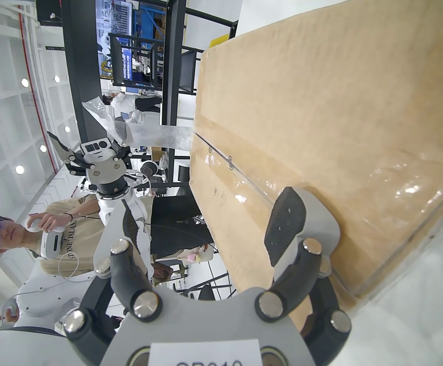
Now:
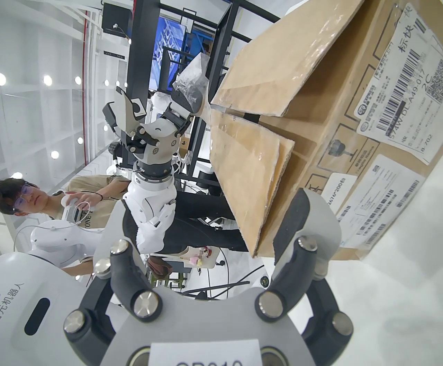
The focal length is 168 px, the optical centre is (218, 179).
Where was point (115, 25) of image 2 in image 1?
[52, 15]
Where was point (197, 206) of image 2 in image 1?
[184, 207]
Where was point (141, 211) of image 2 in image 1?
hidden
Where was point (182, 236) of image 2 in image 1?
[175, 242]
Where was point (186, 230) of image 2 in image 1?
[178, 236]
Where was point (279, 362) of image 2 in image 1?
on the gripper
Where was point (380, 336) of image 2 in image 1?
out of view
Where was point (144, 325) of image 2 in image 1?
on the gripper
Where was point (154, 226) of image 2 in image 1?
hidden
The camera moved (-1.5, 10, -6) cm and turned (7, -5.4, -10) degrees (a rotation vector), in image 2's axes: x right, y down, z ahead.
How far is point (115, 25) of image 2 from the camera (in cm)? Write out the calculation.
Same point in image 1: (52, 15)
Lens distortion: too large to triangulate
Depth ≈ 259.4 cm
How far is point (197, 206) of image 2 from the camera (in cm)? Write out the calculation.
Same point in image 1: (184, 207)
Lens distortion: small
Corrected for the turn = (184, 207) rotated by (-7, 5.4, 10) degrees = (193, 223)
Shift in y = 223 - 206 = 17 px
Pixels from centre = 223 - 179 = 44 px
Depth = (focal length × move down - pixels from centre × move ahead) / shift = (168 × 10 - 44 × (-6)) / 17 = (1680 - (-264)) / 17 = 1944 / 17 = 114.4 cm
